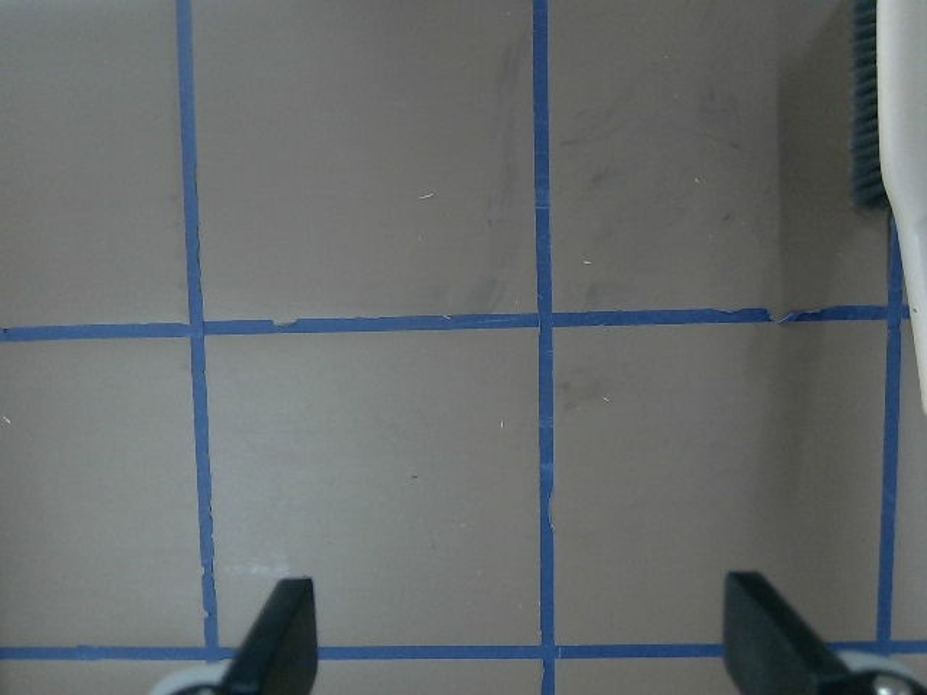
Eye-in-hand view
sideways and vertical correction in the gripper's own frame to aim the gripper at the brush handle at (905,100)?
It's 24.3 cm to the right and 17.9 cm up in the gripper's frame.
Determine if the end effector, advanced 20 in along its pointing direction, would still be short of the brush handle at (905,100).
no
